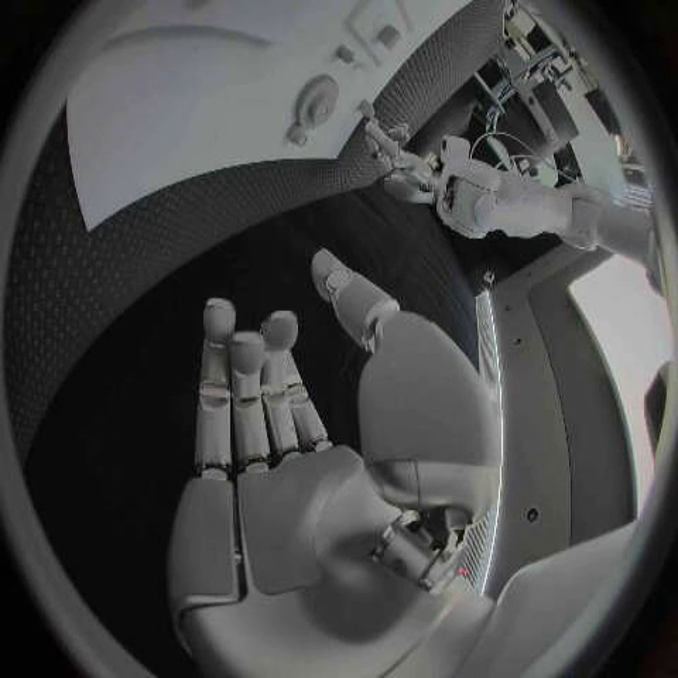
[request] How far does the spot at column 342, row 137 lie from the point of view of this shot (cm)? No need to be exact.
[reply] 27
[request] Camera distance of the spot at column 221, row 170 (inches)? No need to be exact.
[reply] 6
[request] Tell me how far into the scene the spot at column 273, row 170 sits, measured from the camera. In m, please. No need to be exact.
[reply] 0.23
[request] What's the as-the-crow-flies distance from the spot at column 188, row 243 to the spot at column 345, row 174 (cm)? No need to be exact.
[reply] 41
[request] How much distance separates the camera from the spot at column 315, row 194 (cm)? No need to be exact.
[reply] 41
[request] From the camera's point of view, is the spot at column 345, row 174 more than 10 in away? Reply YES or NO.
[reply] YES
